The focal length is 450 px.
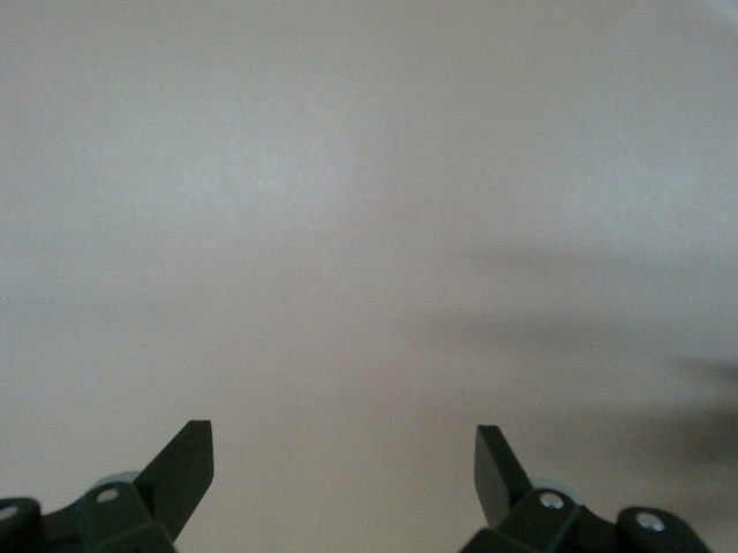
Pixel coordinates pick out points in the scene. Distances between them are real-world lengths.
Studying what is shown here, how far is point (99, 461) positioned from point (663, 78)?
0.870 m

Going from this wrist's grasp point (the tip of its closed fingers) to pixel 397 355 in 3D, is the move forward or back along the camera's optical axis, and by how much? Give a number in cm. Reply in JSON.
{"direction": "forward", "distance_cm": 40.9}

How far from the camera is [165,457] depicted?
0.411ft

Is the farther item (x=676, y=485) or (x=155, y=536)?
(x=676, y=485)

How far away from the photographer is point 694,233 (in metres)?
0.535

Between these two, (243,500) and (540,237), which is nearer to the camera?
(540,237)

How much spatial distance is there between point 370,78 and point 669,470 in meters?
0.623

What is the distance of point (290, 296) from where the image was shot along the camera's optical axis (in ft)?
1.874

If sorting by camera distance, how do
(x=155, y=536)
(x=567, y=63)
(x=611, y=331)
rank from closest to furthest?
(x=155, y=536)
(x=567, y=63)
(x=611, y=331)

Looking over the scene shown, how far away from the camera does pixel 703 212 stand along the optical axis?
532 millimetres

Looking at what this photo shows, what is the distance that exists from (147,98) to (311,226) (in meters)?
0.257

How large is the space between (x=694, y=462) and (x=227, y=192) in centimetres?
68.8

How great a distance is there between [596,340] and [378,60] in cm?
43.5

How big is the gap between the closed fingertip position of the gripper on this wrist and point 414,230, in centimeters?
41.3

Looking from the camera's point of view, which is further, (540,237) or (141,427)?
(141,427)

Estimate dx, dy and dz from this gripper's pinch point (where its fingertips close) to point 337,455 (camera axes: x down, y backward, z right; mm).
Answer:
(170, -430, -37)

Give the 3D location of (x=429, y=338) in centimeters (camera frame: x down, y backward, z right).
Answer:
(7.2, -56.9, 7.2)

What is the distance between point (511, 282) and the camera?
1.821ft

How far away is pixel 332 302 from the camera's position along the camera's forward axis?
0.569m

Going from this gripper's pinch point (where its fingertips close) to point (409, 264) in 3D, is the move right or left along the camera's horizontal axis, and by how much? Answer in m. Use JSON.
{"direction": "right", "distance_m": 0.057}

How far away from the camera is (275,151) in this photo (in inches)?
21.60

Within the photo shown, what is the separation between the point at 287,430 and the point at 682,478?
1.696ft

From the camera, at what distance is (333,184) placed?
0.550m

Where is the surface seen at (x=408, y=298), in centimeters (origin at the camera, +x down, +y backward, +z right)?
(2.2, -56.4, 4.5)

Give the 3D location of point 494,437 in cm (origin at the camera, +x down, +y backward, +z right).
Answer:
(4.8, -13.6, 3.7)

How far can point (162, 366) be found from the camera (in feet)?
1.942

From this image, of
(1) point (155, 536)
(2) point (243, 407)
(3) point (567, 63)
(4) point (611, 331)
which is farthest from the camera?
(2) point (243, 407)
